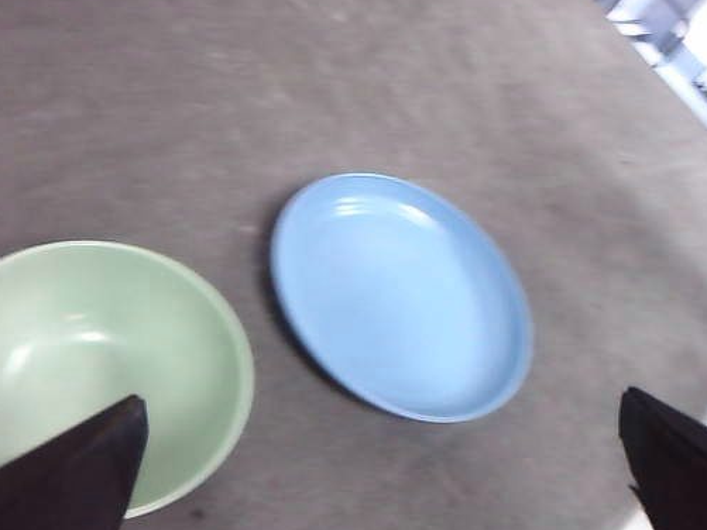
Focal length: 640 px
The distance between the lens and the spot at pixel <107, 357> is 361 mm.
The distance between the lens and the spot at pixel <582, 420> is 486 mm.
The distance between the lens and the spot at pixel <363, 309> is 446 mm.
The distance between the lens and the spot at pixel <321, 420> is 391 mm.
The distance between the lens and the spot at pixel <393, 471> is 393 mm.
The distance between the lens and the spot at pixel <189, 83> is 501 mm.
The range from the camera to the spot at pixel <161, 117> is 470 mm.
